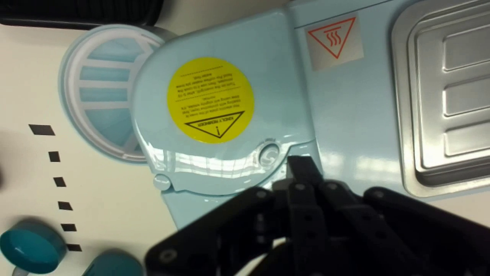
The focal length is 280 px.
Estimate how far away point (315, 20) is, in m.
0.185
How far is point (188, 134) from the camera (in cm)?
21.6
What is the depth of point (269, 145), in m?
0.215
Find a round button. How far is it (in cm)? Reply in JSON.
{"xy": [269, 155], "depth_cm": 21.8}
